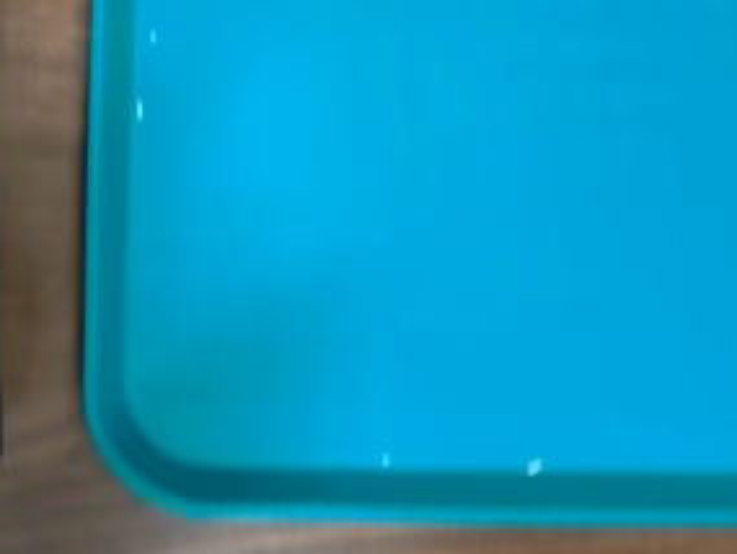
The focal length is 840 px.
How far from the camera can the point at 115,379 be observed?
0.957 feet

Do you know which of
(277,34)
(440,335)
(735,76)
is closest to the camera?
(277,34)

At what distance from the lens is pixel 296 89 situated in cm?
30.5

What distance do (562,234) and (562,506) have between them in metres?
0.103

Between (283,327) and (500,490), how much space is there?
104mm

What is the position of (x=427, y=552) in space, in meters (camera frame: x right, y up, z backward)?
(0.022, -0.108, -0.338)

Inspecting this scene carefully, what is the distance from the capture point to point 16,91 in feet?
0.919

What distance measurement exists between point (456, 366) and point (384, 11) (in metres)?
0.133

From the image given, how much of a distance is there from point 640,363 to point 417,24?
0.156 m

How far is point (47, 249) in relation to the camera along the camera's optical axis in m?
0.287

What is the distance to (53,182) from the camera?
28.6 centimetres

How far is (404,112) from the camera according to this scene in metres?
0.317

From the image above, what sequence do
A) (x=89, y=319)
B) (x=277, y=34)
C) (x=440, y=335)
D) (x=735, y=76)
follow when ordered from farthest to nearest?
(x=735, y=76) > (x=440, y=335) > (x=277, y=34) > (x=89, y=319)

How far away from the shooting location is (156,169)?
0.294 metres

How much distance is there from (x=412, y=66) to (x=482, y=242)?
7.0 centimetres

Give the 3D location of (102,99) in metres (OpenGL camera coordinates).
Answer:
(-0.090, 0.060, -0.275)

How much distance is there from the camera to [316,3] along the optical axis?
0.305 metres

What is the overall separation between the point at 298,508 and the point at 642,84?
0.664 ft

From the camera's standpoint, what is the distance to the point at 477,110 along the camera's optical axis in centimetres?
32.5

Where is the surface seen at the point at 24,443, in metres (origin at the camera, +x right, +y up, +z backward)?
(-0.126, -0.062, -0.291)

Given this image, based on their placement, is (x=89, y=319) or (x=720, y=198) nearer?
(x=89, y=319)

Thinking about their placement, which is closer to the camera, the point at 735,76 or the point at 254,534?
the point at 254,534

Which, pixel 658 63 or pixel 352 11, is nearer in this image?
pixel 352 11
